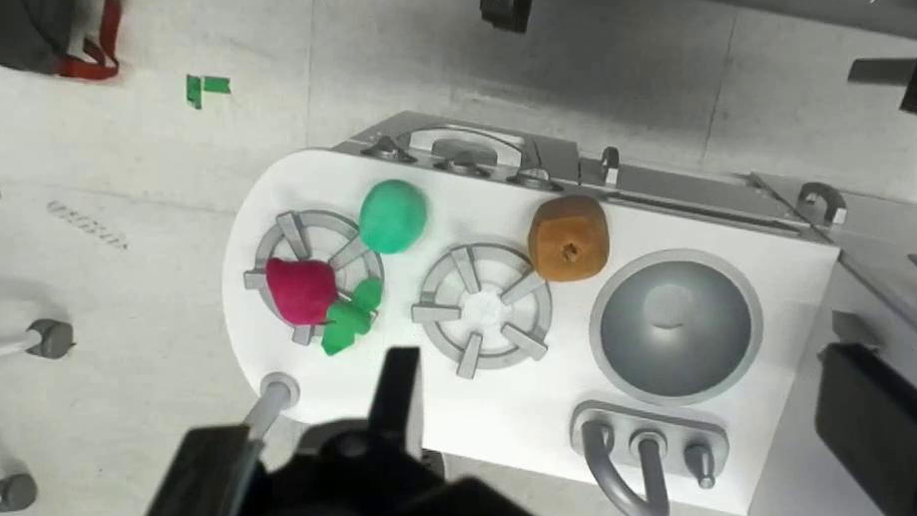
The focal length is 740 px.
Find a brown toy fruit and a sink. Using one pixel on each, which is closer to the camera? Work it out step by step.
Brown toy fruit: pixel (567, 240), depth ≈ 64.6 cm
Sink: pixel (677, 359), depth ≈ 73.5 cm
Comparison: 64.6 < 73.5
Closer to the camera: brown toy fruit
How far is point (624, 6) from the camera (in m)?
1.061
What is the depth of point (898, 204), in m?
1.011
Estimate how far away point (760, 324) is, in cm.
70.6
